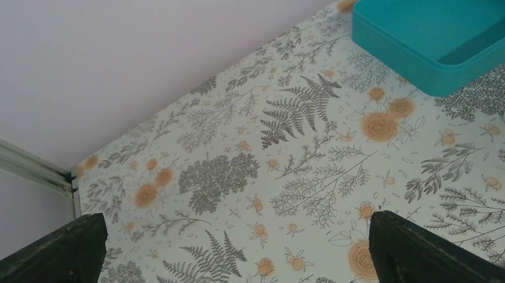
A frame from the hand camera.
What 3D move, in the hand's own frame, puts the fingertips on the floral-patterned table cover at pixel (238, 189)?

Right by 0.6 cm / down by 18.1 cm / forward by 25.7 cm.

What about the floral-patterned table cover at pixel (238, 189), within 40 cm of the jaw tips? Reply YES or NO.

YES.

